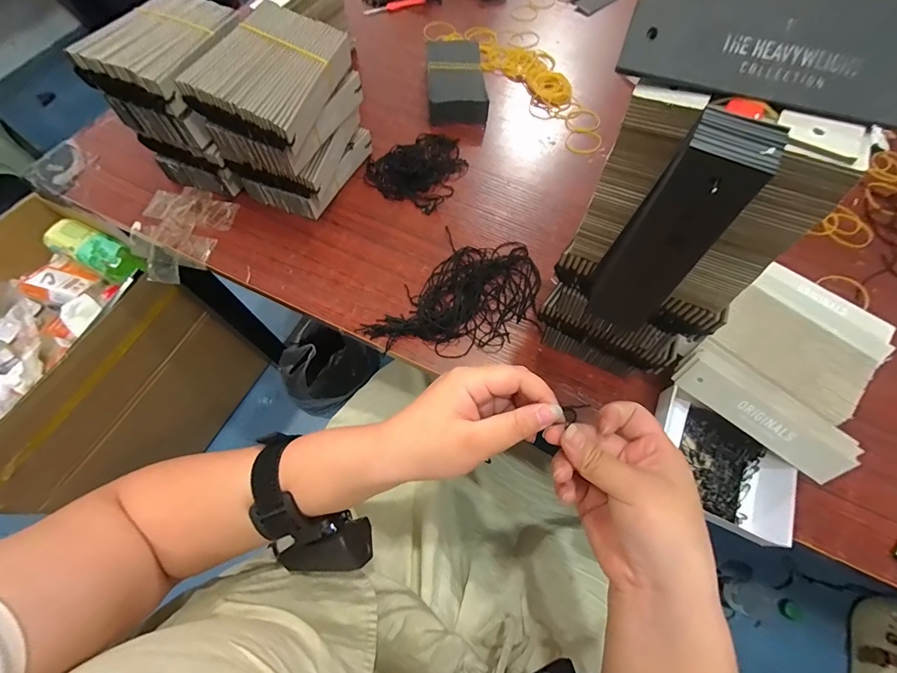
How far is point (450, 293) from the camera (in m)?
0.396
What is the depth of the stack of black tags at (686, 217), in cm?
20.3
